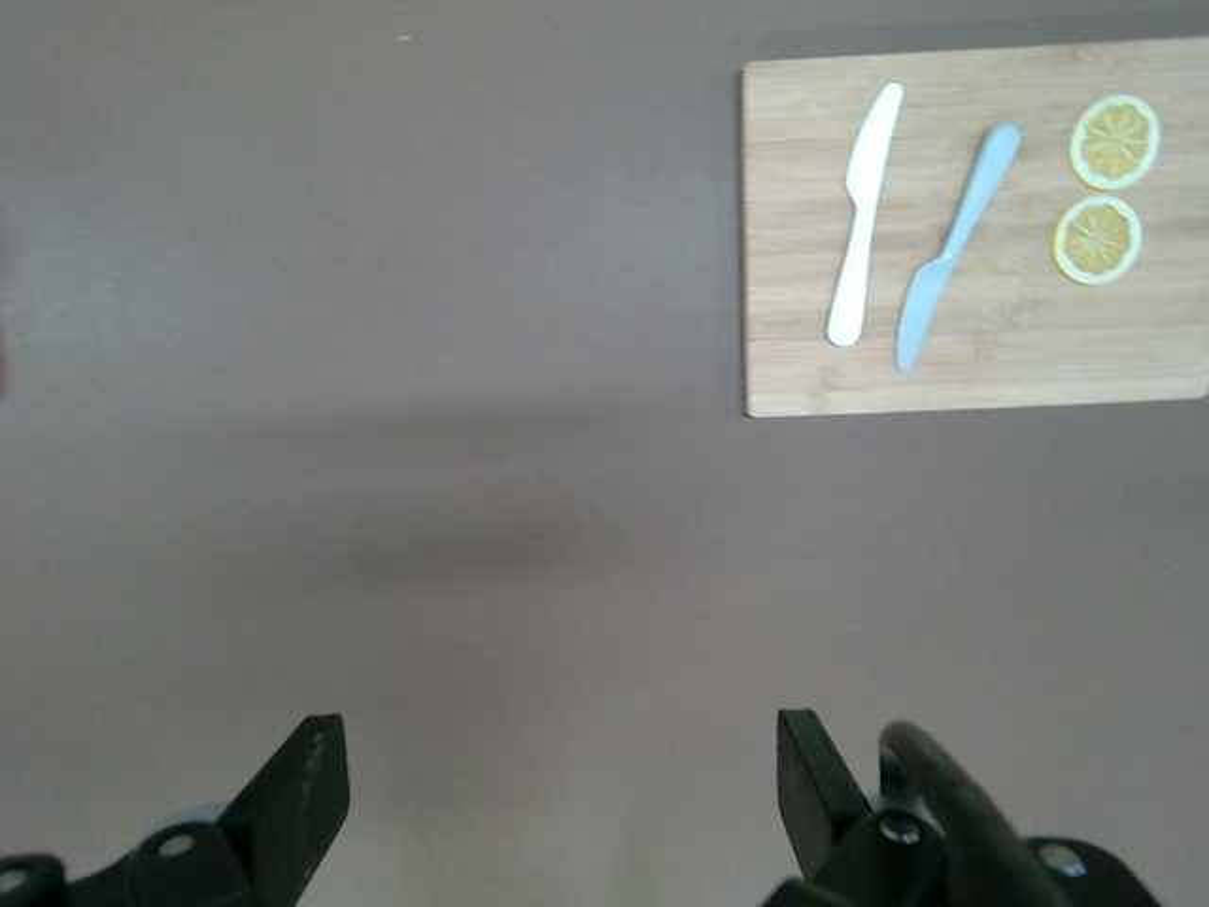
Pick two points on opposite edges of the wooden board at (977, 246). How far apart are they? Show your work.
Real size ≈ 23.7 cm
Endpoints: (970, 52), (983, 407)
Size in the image = √((983 - 970)² + (407 - 52)²) = 355 px
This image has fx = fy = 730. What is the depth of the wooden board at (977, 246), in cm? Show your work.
Depth = focal length · real size / size in the image = 730 · 23.7 / 355 = 48.7 cm
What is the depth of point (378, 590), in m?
0.564
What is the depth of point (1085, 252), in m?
0.499
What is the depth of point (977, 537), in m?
0.549
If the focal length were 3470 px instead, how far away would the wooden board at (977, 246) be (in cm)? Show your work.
Depth = focal length · real size / size in the image = 3470 · 23.7 / 355 = 231.7 cm
